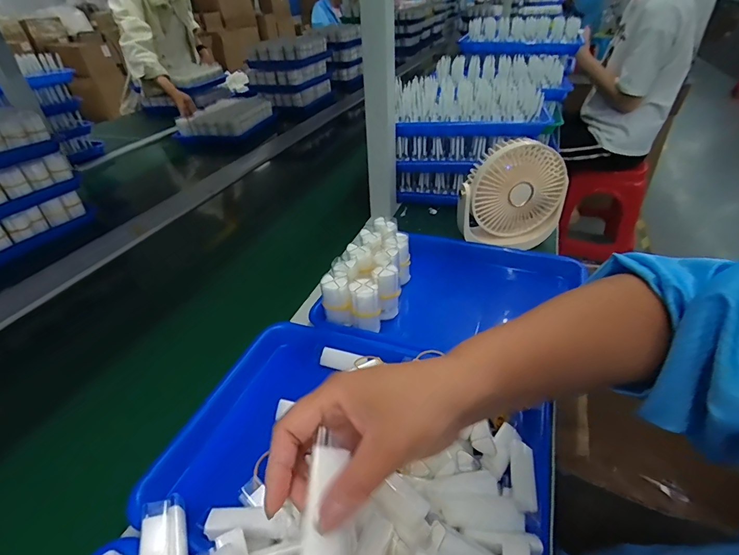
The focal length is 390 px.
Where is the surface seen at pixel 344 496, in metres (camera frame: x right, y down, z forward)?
(-0.013, 0.112, 0.200)

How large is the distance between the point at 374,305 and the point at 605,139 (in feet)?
4.987

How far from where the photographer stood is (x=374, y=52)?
0.578m

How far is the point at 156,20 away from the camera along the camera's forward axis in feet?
4.723

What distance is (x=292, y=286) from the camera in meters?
1.098

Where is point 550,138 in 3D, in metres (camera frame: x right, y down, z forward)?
(0.444, -0.340, 0.962)

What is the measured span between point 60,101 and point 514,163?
1.208m

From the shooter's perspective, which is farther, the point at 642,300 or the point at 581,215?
the point at 581,215

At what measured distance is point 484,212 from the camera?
24.38 inches

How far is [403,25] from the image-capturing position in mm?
2294

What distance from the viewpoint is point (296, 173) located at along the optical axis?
62.33 inches

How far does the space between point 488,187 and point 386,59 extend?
24.3 centimetres

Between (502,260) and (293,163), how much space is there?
1.182 metres

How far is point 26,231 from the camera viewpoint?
0.740 metres

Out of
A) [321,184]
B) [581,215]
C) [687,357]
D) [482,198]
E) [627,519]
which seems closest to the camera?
[687,357]

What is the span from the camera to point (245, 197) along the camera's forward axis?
6.588 feet

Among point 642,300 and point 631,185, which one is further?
point 631,185

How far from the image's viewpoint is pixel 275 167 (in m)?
1.486

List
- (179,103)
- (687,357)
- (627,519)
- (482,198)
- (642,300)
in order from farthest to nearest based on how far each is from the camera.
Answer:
(179,103) > (482,198) > (627,519) > (642,300) > (687,357)

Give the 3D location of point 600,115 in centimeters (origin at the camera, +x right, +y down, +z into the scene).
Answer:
(88.1, -61.5, 149.5)

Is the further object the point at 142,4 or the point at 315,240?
the point at 142,4

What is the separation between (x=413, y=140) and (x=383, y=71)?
0.165 meters

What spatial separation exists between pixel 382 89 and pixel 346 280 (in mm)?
325
